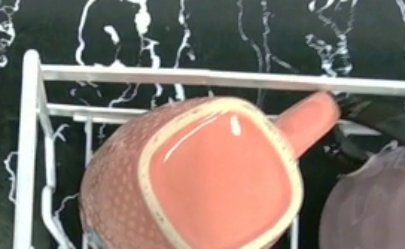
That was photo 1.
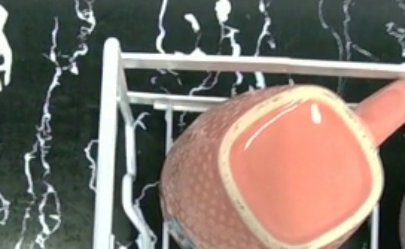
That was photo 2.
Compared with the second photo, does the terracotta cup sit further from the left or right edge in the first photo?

right

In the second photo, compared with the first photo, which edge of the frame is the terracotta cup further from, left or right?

left

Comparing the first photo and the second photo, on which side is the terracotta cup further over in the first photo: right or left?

left

